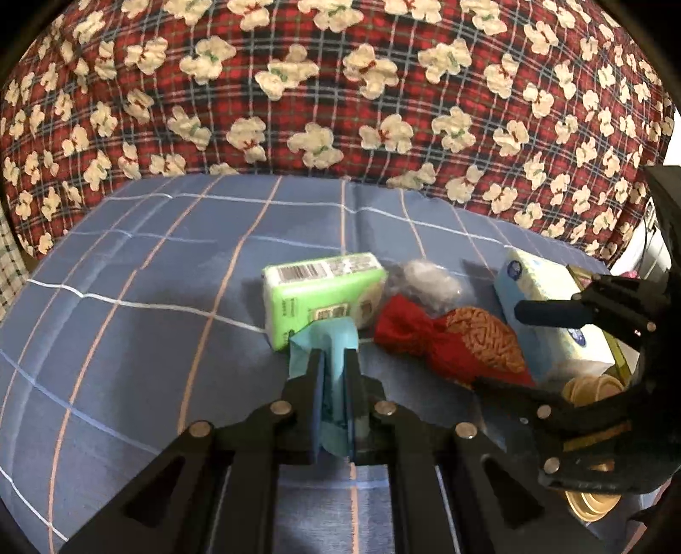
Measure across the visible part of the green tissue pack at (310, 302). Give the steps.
Physical size ≈ 6.8 cm
Opposite edges: (265, 309), (382, 291)
Apparent size = √((382 - 265)² + (309 - 291)²) = 118 px
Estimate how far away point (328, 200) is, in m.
0.307
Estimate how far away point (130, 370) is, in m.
0.120
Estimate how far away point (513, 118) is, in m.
0.262
